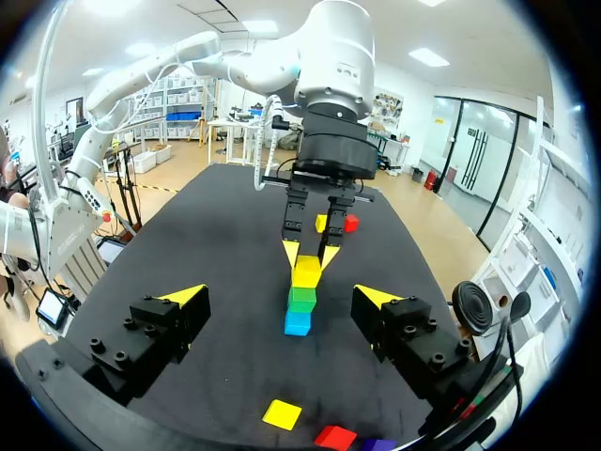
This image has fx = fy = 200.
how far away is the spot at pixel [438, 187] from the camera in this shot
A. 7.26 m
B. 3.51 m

B. 3.51 m

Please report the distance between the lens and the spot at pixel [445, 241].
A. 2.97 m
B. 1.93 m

B. 1.93 m

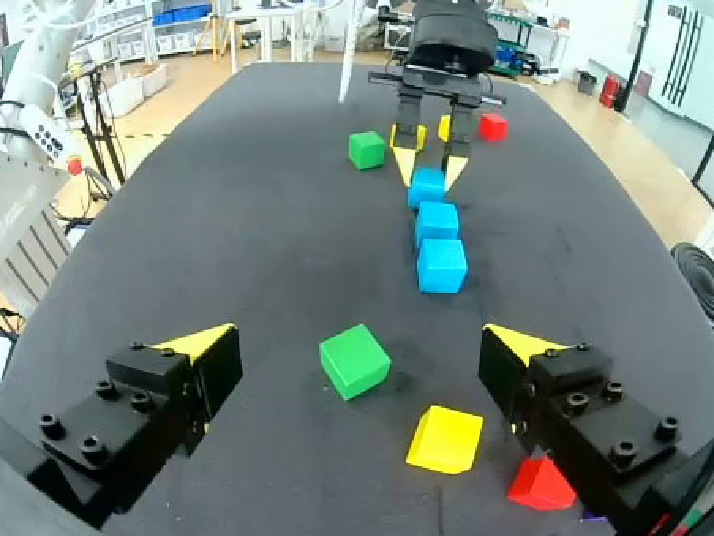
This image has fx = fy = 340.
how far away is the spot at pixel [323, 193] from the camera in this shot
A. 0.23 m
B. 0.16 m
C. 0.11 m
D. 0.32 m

D. 0.32 m

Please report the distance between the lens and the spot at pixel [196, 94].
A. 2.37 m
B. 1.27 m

A. 2.37 m

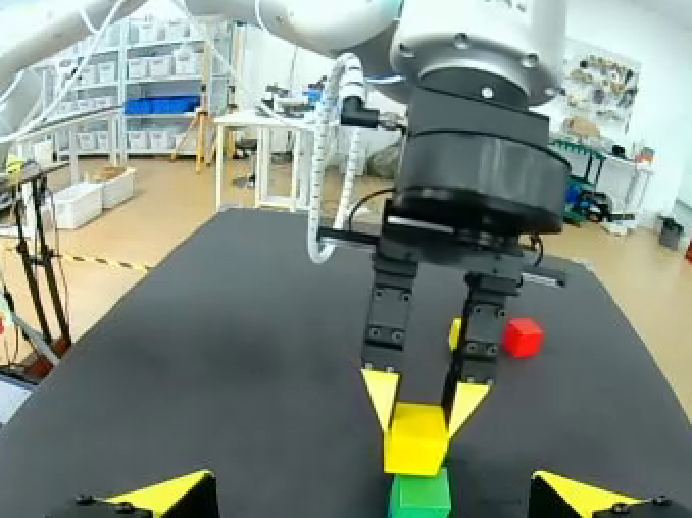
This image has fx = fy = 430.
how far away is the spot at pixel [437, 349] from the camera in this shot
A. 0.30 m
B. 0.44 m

B. 0.44 m

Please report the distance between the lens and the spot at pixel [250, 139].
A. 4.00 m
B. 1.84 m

A. 4.00 m

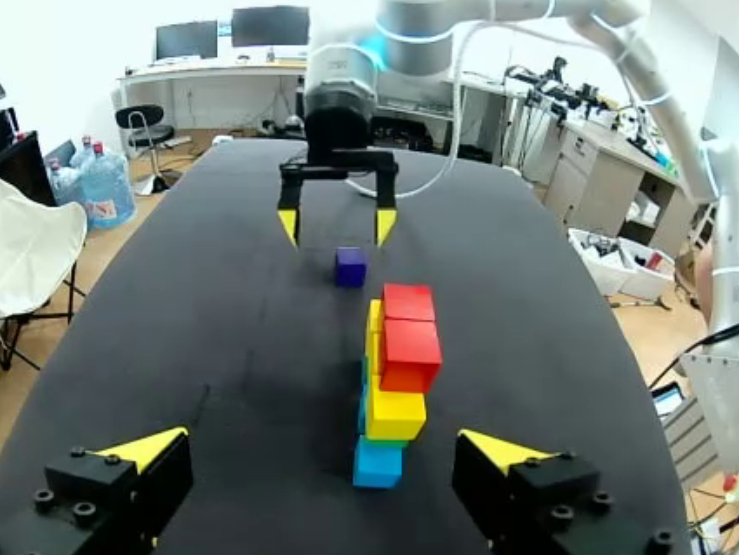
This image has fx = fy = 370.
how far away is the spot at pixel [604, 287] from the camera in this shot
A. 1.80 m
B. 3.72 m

A. 1.80 m

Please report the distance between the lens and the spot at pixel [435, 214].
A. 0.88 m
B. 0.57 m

B. 0.57 m

